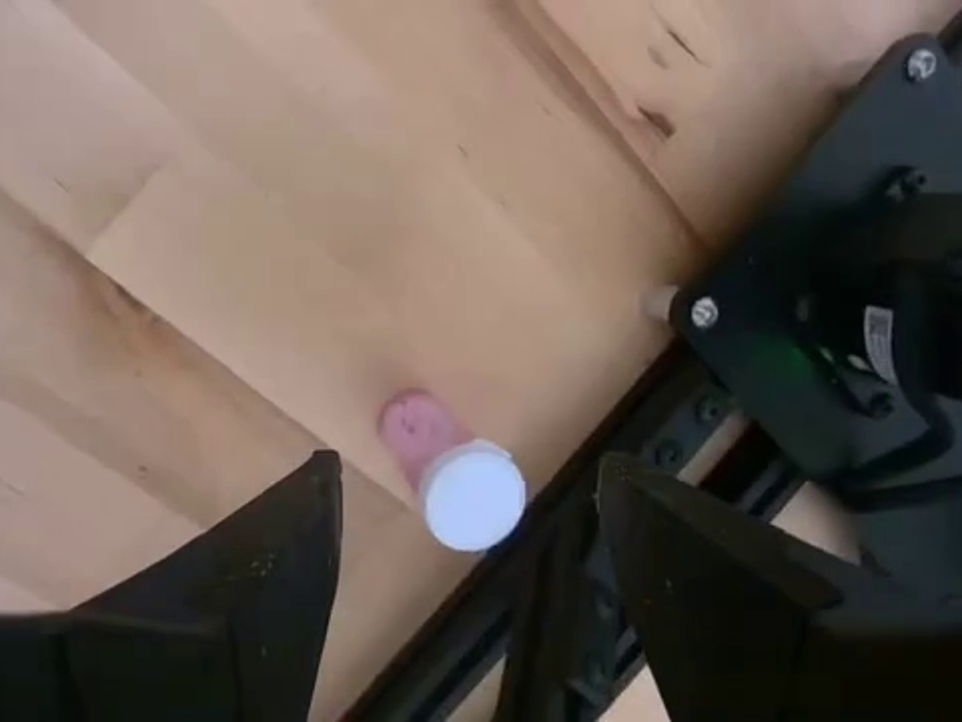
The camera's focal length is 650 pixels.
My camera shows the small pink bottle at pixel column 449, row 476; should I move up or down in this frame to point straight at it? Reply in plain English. From the wrist cam's viewpoint, getting the tool on the small pink bottle at pixel column 449, row 476 means going down.
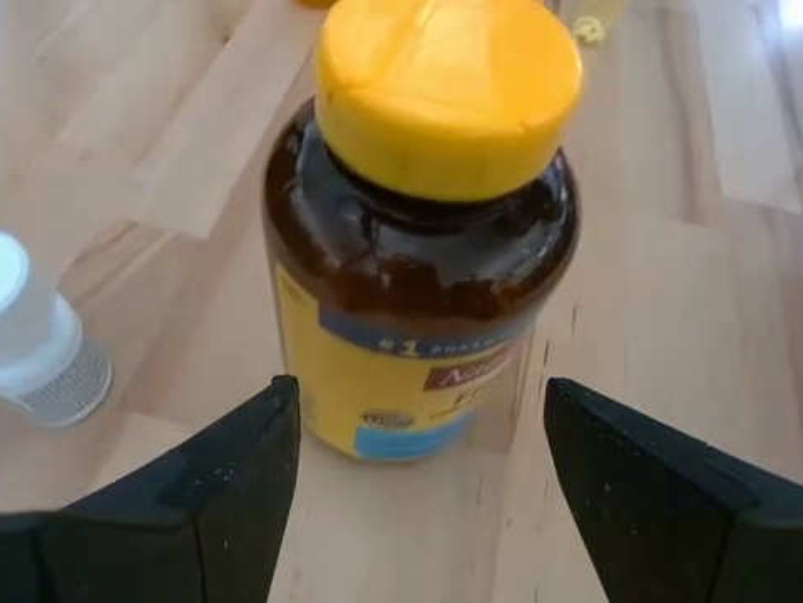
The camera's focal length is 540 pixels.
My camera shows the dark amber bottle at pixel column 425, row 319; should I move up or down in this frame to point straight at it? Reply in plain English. From the wrist cam's viewpoint, getting the tool on the dark amber bottle at pixel column 425, row 319 means going up.
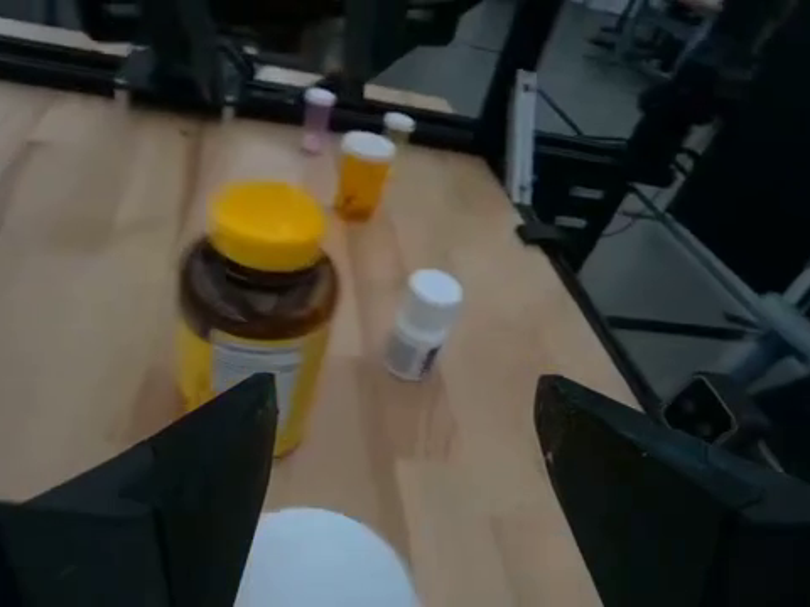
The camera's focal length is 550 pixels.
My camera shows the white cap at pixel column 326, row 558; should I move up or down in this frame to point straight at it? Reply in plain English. From the wrist cam's viewpoint, getting the tool on the white cap at pixel column 326, row 558 means going down.
